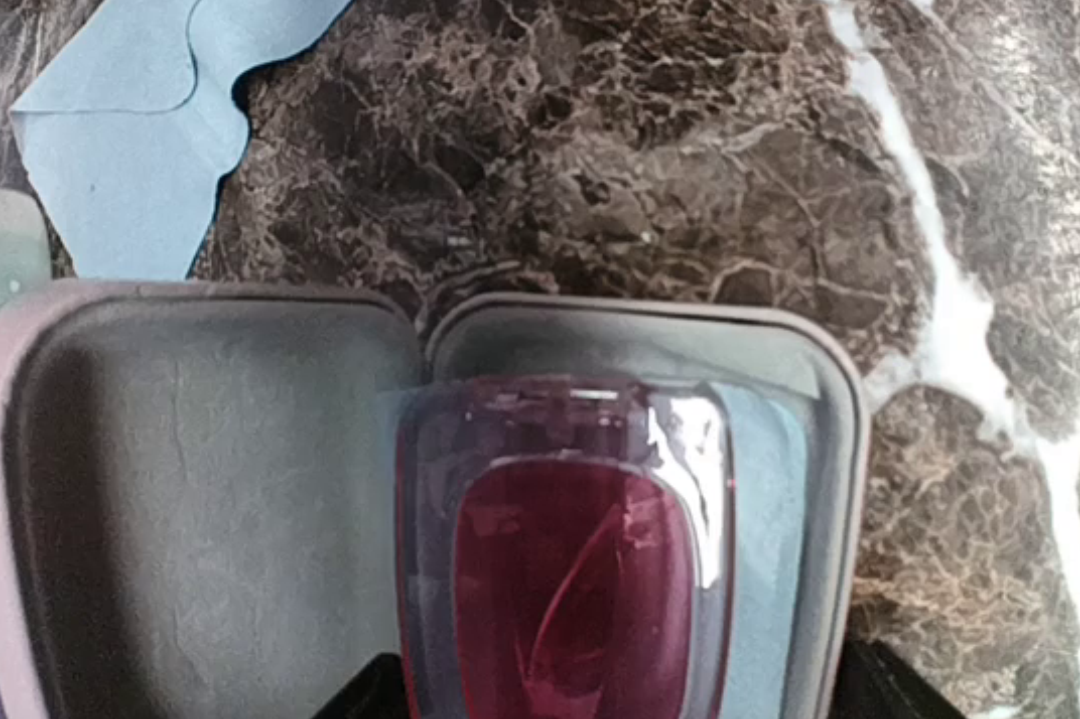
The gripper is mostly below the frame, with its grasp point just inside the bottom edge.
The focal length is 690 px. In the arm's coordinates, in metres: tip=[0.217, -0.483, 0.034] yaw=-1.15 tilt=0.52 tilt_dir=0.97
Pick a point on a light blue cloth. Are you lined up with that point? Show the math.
Light blue cloth: pixel (131, 127)
Spot straight below the gripper: (634, 687)
Error right in the picture ≈ -0.146 m
Error up in the picture ≈ 0.111 m
Picture right, in the arm's axes = (cos(yaw), sin(yaw)) = (cos(-1.15), sin(-1.15)) = (0.408, -0.913)
Picture up, in the arm's axes = (-sin(yaw), cos(yaw)) = (0.913, 0.408)
Move = error right × picture right + error up × picture up = -0.146 × (0.408, -0.913) + 0.111 × (0.913, 0.408) = (0.042, 0.179) m
Goal = tip + move = (0.217, -0.483) + (0.042, 0.179) = (0.259, -0.304) m
Length of the move = √(0.042² + 0.179²) = 0.184 m
Lined up (within 0.02 m)? 0.184 ≥ 0.02, so no
